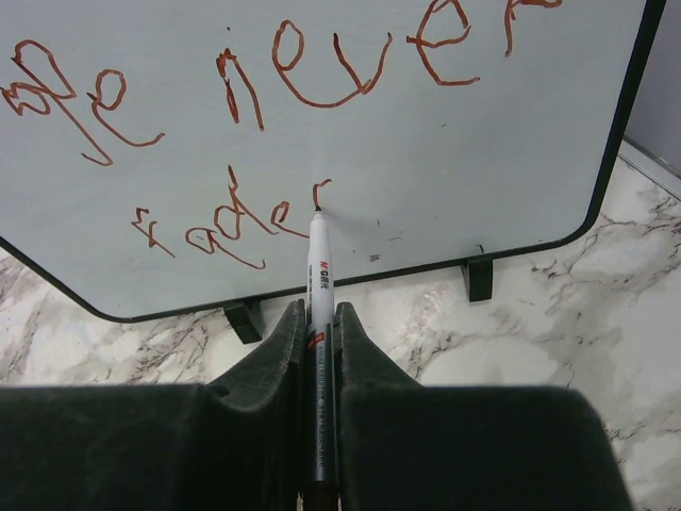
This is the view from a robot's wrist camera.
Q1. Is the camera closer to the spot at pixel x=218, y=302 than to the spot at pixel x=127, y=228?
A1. No

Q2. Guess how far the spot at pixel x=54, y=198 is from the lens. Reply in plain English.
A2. From where the picture was taken, the spot at pixel x=54, y=198 is about 7.4 in away.

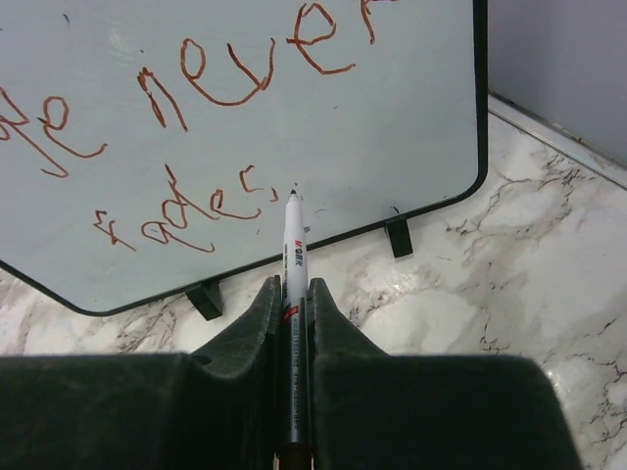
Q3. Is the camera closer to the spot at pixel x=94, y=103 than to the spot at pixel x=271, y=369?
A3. No

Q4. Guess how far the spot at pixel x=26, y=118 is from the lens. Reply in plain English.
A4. From where the picture was taken, the spot at pixel x=26, y=118 is about 6.5 in away.

